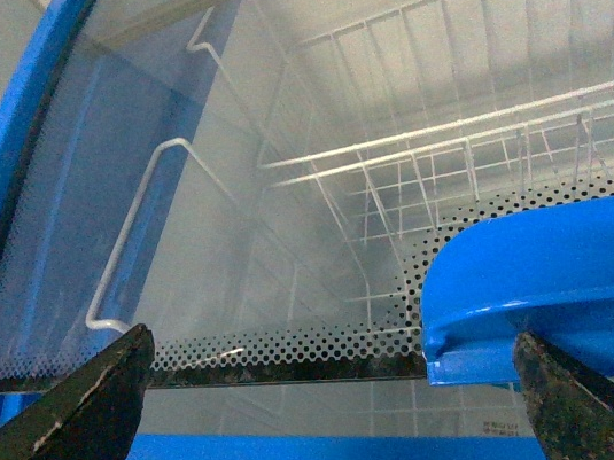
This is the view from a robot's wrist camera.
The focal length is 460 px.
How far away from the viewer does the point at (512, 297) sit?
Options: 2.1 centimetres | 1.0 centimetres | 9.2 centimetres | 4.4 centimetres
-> 9.2 centimetres
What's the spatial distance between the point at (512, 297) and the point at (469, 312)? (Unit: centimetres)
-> 0.9 centimetres
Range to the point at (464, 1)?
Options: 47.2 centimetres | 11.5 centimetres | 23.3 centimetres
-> 47.2 centimetres
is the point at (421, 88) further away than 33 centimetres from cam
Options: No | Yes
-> Yes
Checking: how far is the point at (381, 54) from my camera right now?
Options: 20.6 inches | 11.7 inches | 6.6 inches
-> 20.6 inches
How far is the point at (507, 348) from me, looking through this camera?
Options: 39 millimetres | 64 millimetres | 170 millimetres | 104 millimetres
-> 104 millimetres
